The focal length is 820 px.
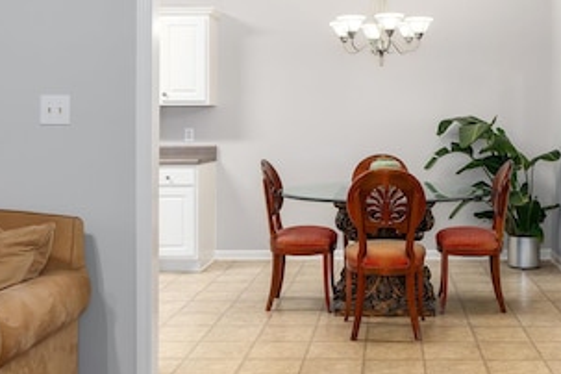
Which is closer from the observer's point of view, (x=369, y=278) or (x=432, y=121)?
(x=369, y=278)

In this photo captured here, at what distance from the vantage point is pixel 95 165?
11.0ft

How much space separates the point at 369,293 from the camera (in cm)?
479

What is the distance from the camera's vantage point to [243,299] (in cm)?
548

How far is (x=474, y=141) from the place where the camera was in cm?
634

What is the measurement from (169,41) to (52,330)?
401 cm

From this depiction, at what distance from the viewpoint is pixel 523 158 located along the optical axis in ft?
20.1

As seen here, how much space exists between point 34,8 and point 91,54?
11.5 inches

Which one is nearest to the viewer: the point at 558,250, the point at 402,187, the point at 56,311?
the point at 56,311

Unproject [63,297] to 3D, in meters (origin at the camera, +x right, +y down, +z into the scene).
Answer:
(-0.73, 0.37, 2.98)

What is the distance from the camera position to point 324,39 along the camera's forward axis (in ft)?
22.1

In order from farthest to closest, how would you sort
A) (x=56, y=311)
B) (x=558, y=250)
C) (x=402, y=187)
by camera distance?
1. (x=558, y=250)
2. (x=402, y=187)
3. (x=56, y=311)

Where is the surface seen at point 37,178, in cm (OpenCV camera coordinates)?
(-94, -4, 339)

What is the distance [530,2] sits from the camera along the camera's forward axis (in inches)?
256

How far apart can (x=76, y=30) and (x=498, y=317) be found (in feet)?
9.36

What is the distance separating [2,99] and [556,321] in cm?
312

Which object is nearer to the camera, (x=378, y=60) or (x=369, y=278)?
(x=369, y=278)

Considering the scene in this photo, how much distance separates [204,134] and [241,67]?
2.07ft

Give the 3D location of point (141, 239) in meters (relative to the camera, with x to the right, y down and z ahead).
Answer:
(-0.53, 0.20, 3.34)

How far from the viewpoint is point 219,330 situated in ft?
15.3

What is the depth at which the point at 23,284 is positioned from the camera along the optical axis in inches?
113

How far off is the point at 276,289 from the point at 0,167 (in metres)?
2.11
